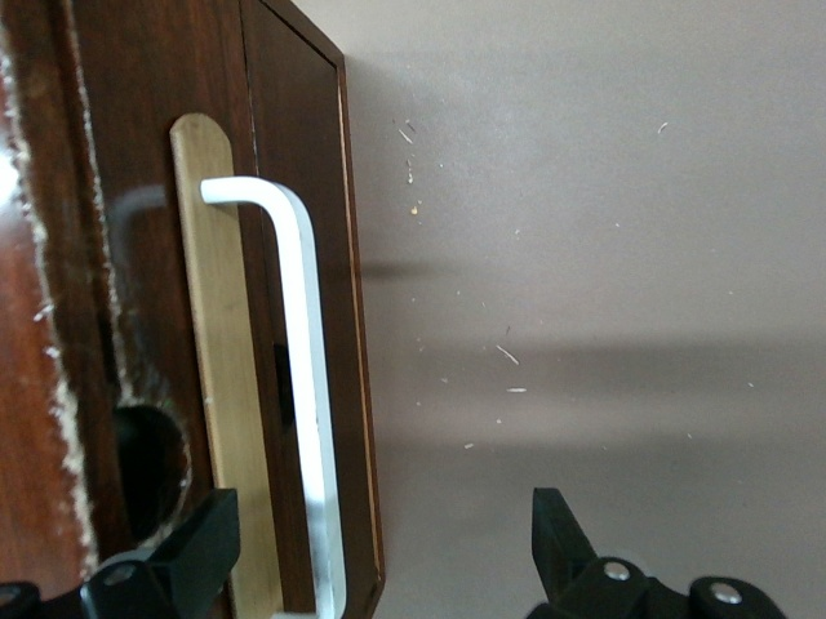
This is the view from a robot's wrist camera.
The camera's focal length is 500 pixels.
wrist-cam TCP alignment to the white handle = 1.1 inches left; 3.7 inches up
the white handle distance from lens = 5.9 inches
